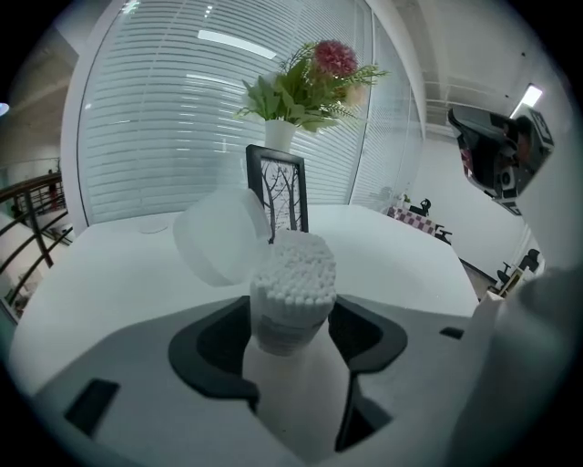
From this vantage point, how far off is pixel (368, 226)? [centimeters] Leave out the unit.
44.3
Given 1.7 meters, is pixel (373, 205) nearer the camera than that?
yep
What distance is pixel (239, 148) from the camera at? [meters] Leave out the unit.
0.338
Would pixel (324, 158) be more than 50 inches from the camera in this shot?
nope
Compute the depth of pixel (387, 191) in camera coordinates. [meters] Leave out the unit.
1.259
